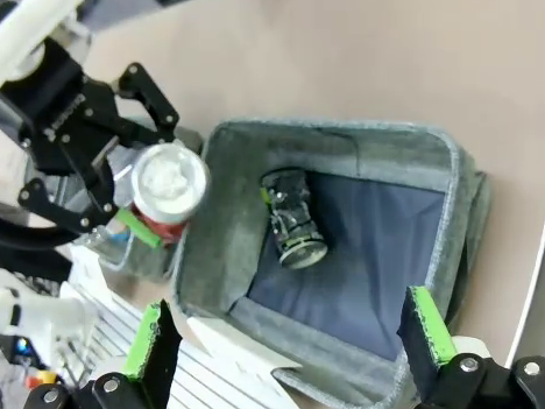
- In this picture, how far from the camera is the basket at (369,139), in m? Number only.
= 0.365
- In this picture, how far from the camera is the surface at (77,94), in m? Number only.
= 0.270
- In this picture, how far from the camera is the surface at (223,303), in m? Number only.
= 0.483
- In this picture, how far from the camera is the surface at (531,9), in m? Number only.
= 0.369
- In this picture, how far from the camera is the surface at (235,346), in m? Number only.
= 0.387
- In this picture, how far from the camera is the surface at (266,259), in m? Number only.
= 0.476
